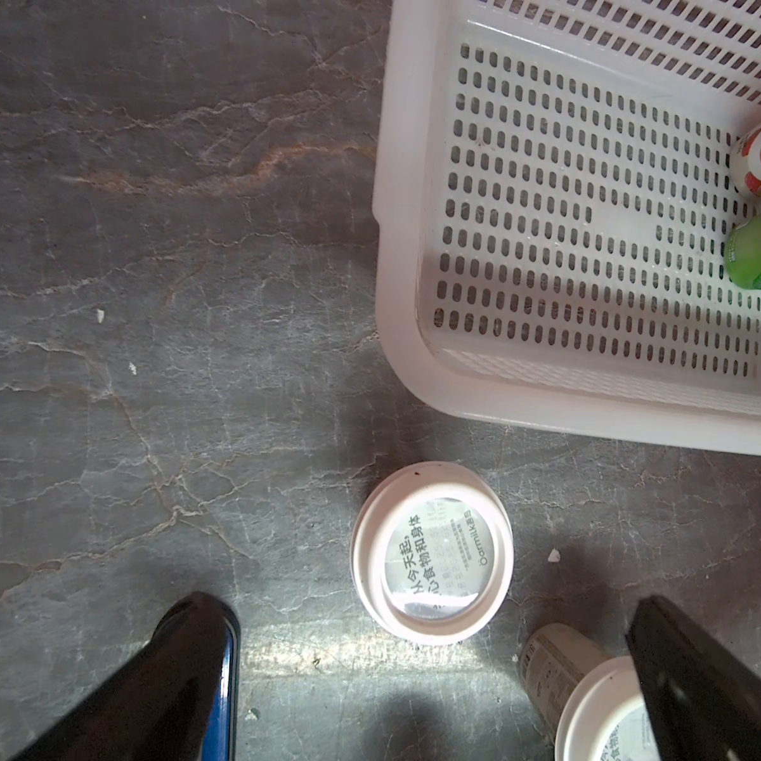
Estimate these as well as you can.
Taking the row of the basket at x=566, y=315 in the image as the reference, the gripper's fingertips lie below it.
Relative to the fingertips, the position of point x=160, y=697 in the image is lower.
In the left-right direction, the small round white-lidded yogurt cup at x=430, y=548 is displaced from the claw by 0.1 cm to the right.
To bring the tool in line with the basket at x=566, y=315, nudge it right.
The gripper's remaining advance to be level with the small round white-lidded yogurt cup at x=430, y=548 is 7.5 cm.
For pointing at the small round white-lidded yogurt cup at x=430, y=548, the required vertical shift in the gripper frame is down.
